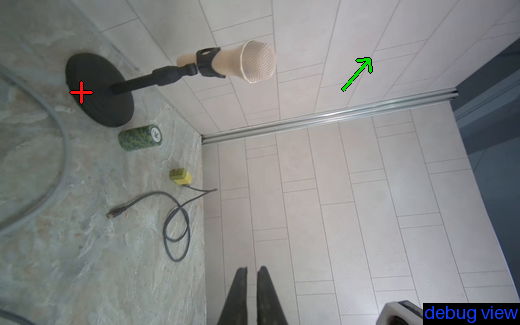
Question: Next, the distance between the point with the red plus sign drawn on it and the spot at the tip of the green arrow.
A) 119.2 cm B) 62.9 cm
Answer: B)

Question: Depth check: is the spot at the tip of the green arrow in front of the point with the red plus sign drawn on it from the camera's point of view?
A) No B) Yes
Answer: A)

